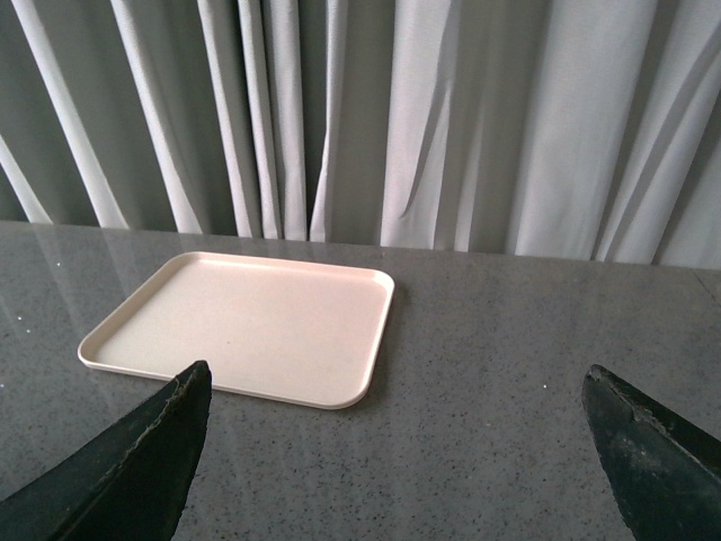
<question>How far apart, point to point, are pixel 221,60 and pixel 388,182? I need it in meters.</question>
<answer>0.248 meters.</answer>
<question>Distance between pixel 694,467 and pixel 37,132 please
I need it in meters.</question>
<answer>0.835 meters.</answer>
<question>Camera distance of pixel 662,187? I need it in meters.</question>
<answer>0.518 meters.</answer>
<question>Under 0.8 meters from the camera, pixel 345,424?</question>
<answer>Yes.</answer>
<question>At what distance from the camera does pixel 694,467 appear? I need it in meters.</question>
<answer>0.070 meters.</answer>
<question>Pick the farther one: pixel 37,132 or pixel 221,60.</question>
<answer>Pixel 37,132.</answer>
